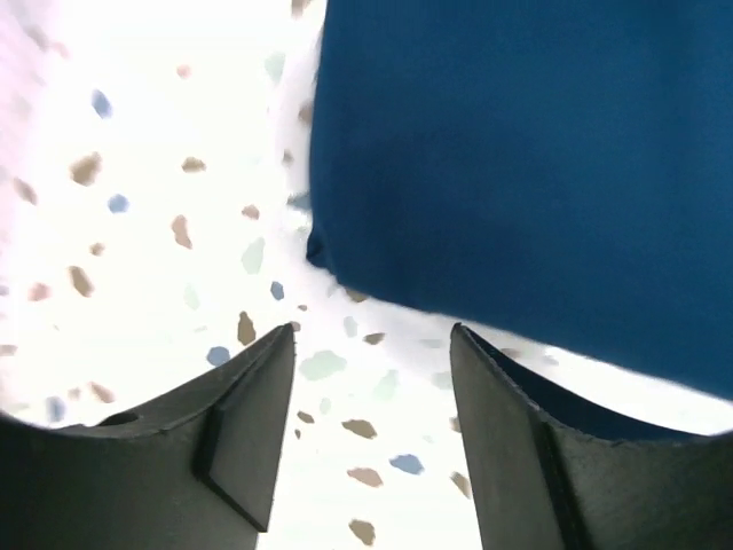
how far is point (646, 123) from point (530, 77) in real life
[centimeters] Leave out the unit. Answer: 4.7
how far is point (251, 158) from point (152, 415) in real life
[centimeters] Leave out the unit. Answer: 17.0
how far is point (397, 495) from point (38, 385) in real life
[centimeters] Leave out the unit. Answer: 24.9
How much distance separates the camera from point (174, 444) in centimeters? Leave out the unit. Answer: 6.1
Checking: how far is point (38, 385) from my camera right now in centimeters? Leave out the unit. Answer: 29.9
